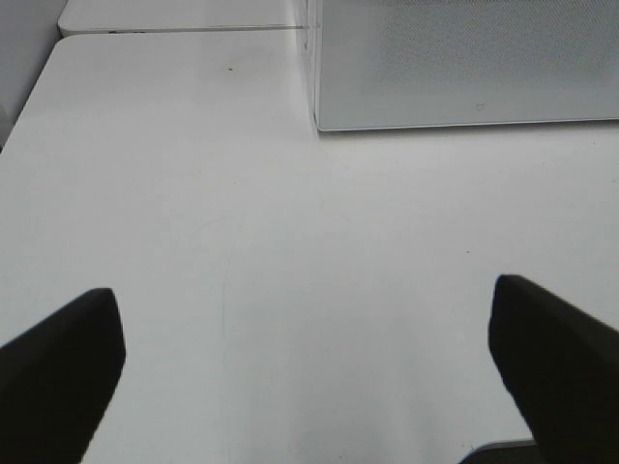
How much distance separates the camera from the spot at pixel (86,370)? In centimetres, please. The depth of the spot at pixel (86,370) is 10.3 cm.
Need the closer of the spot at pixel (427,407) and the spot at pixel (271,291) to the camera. The nearer to the camera, of the spot at pixel (427,407) and the spot at pixel (271,291), is the spot at pixel (427,407).
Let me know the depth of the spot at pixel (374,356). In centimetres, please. Seen from the camera, the spot at pixel (374,356) lies at a depth of 38.1 cm.
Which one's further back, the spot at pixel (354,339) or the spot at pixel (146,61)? Depth comparison of the spot at pixel (354,339) and the spot at pixel (146,61): the farther is the spot at pixel (146,61).
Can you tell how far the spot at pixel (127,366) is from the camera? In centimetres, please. Measured from the camera, the spot at pixel (127,366) is 37.6 cm away.
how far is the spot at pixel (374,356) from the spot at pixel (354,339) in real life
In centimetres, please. As the crow flies, the spot at pixel (354,339) to the spot at pixel (374,356) is 2.1 cm.
